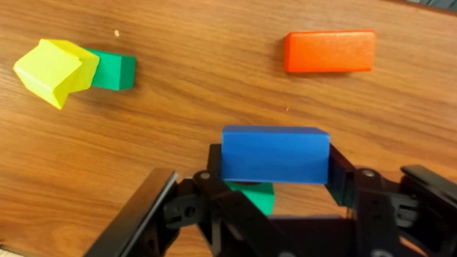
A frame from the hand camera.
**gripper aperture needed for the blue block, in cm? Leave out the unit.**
3.4

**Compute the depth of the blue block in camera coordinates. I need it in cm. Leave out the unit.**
15.2

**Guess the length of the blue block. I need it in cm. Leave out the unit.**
6.0

